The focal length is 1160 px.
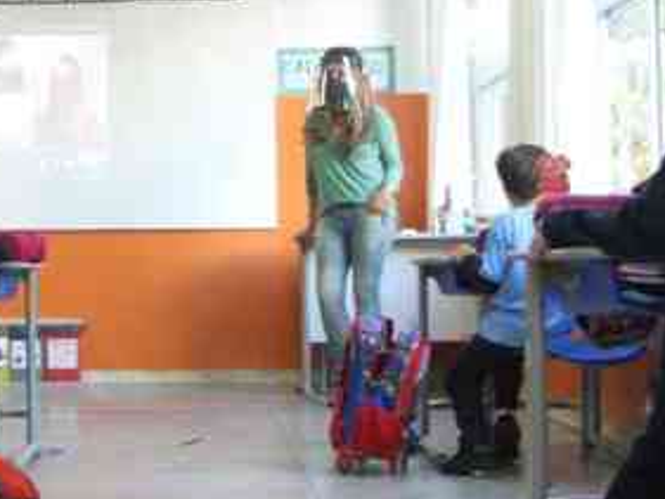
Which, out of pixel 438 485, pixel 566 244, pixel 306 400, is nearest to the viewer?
pixel 566 244

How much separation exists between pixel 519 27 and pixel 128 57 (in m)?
2.53

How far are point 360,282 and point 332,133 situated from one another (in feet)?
2.13

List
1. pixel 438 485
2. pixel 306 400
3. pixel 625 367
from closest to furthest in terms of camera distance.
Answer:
pixel 438 485 → pixel 625 367 → pixel 306 400

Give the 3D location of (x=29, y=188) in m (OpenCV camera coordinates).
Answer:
(-1.75, -0.35, 6.53)

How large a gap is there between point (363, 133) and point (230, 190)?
1.74 metres

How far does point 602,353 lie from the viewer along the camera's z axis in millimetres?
3284

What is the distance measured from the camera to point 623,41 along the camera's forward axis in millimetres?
4851

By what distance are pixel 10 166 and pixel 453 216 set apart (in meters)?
2.49

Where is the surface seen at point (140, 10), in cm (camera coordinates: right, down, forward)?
(-111, -140, 662)

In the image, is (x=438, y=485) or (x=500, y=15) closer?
(x=438, y=485)

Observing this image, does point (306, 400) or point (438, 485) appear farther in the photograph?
point (306, 400)

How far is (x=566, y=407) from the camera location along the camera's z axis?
16.4 feet

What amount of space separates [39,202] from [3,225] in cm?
25

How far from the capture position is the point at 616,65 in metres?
4.91

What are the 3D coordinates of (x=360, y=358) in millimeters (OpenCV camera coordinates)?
(77, 342, 3764)

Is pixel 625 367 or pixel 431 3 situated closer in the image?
pixel 625 367

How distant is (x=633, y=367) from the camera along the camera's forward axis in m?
4.14

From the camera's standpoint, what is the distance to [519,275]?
3.73 m

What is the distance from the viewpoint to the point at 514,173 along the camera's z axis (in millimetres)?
3954

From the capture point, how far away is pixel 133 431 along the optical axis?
14.9 ft

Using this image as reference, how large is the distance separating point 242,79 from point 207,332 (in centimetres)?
148

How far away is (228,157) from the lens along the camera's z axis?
669cm
